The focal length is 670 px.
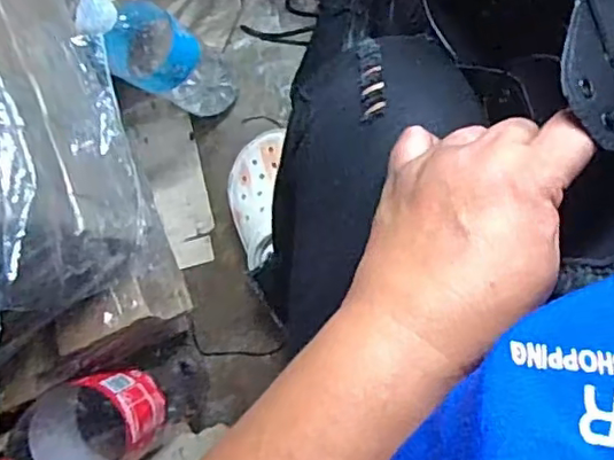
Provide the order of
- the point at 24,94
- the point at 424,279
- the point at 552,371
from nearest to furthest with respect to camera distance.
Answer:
the point at 552,371 → the point at 424,279 → the point at 24,94

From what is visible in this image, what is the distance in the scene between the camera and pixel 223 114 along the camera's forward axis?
799 millimetres

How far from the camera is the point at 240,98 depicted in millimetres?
805

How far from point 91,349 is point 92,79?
0.756 feet

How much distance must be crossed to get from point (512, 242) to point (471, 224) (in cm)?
1.7

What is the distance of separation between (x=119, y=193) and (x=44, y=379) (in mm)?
180

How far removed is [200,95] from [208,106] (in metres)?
0.015

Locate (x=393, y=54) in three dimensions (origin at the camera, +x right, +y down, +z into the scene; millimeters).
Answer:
(47, -95, 355)

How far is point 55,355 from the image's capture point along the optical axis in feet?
1.955

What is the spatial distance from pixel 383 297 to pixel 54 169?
32.8cm

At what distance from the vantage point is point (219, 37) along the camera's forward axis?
2.591 feet

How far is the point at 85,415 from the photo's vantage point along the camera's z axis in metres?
0.650

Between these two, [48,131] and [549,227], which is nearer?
[549,227]

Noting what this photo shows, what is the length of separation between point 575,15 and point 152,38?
439 millimetres

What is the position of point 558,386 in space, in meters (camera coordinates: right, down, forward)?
(0.071, 0.044, 0.186)

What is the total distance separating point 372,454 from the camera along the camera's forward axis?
0.787 feet

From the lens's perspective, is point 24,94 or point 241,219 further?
point 241,219

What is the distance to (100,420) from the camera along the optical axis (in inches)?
26.21

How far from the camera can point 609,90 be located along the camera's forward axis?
27.5cm

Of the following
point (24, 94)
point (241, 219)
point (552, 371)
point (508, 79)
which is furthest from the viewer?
point (241, 219)

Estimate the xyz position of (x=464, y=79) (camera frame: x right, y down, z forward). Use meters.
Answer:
(0.086, -0.082, 0.355)

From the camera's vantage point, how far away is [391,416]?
240 millimetres
